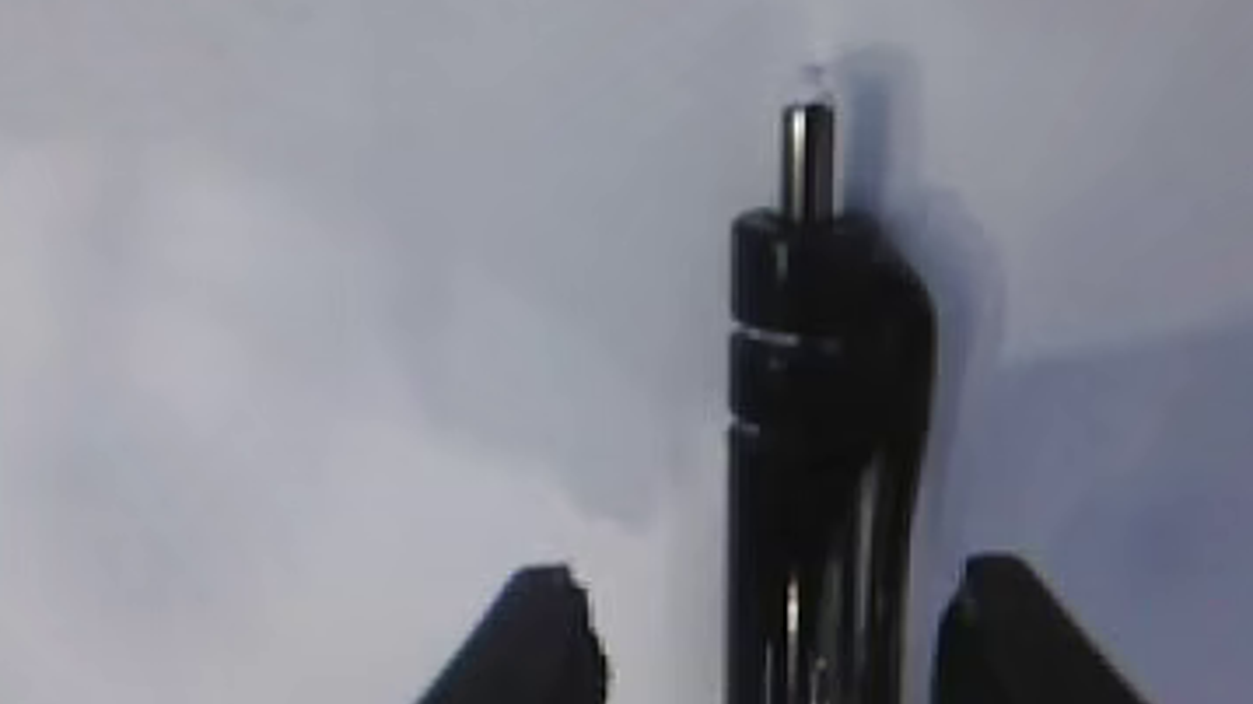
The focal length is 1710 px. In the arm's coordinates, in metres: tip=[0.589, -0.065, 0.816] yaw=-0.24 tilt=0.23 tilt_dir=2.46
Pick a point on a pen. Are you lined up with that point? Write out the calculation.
Pen: pixel (834, 344)
Where the gripper would land: (780, 526)
Gap right in the image ~ 0.004 m
Gap up in the image ~ 0.014 m
Image right, in the arm's axes = (cos(yaw), sin(yaw)) = (cos(-0.24), sin(-0.24)) = (0.971, -0.238)
Image up, in the arm's axes = (-sin(yaw), cos(yaw)) = (0.238, 0.971)
Move = gap right * image right + gap up * image up = 0.004 * (0.971, -0.238) + 0.014 * (0.238, 0.971) = (0.007, 0.013) m
Goal = tip + move = (0.589, -0.065) + (0.007, 0.013) = (0.596, -0.052) m
Distance to move = sqrt(0.007**2 + 0.013**2) = 0.015 m
Lined up (within 0.02 m)? 0.015 < 0.02, so yes
